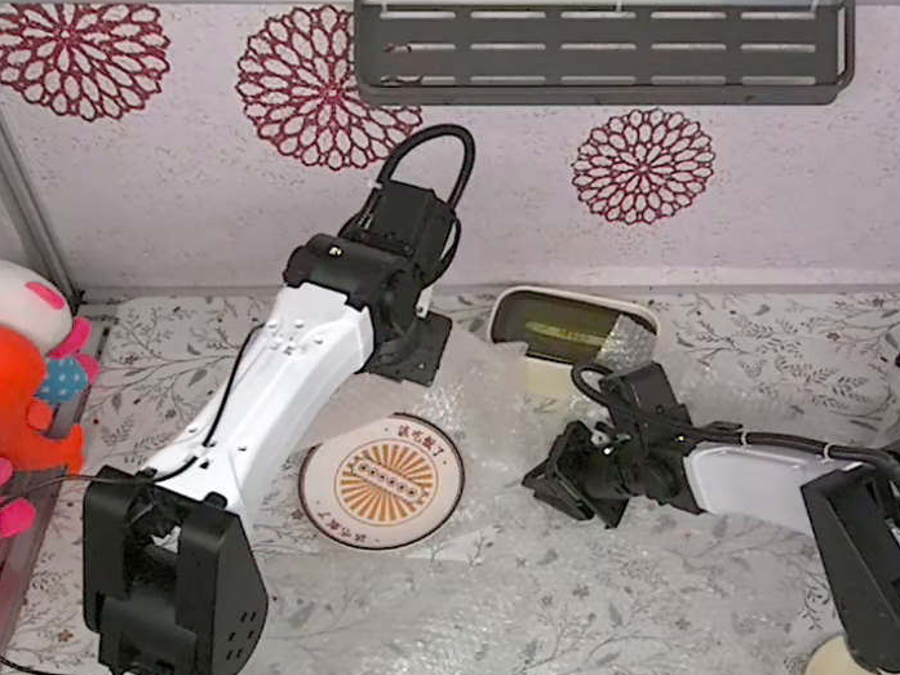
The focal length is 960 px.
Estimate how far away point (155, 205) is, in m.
1.175
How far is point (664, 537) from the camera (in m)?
1.014
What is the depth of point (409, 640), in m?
0.920
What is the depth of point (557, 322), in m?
1.139
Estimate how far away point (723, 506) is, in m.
0.761
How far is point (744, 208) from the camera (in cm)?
119.9
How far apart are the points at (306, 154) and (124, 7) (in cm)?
24.6
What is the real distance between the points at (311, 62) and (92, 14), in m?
0.225
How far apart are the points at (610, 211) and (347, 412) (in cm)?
41.1
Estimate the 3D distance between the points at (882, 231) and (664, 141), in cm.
32.6
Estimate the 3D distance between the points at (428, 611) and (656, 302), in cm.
52.3
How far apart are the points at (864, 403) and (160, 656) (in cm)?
86.6
